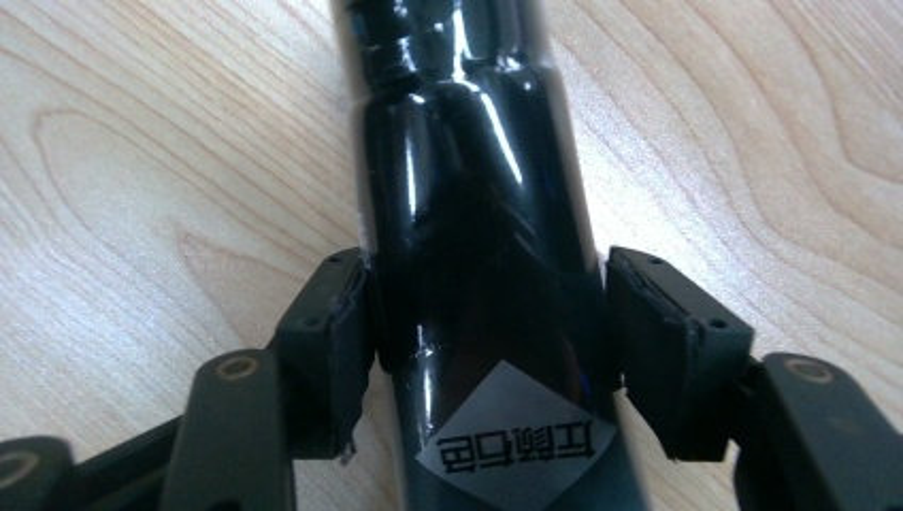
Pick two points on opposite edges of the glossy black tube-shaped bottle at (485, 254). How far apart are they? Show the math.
Actual size ≈ 3.8 cm
Opposite edges: (374, 273), (590, 237)
Size in pixels = √((590 - 374)² + (273 - 237)²) = 219 px
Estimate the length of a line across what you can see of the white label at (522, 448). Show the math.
Actual size ≈ 2.3 cm
Opposite edges: (458, 410), (575, 480)
Size in pixels = √((575 - 458)² + (480 - 410)²) = 136 px
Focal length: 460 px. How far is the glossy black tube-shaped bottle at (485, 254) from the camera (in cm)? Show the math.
Distance = focal length × actual size / size in pixels = 460 × 3.8 / 219 = 8.0 cm
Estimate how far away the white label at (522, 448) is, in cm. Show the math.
Distance = focal length × actual size / size in pixels = 460 × 2.3 / 136 = 7.8 cm
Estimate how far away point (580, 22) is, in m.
0.107
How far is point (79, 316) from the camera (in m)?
0.107
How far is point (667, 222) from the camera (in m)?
0.110
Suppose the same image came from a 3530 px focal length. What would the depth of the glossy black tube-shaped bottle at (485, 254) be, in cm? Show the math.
Distance = focal length × actual size / size in pixels = 3530 × 3.8 / 219 = 61.3 cm
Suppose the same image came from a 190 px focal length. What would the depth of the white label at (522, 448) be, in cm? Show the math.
Distance = focal length × actual size / size in pixels = 190 × 2.3 / 136 = 3.2 cm
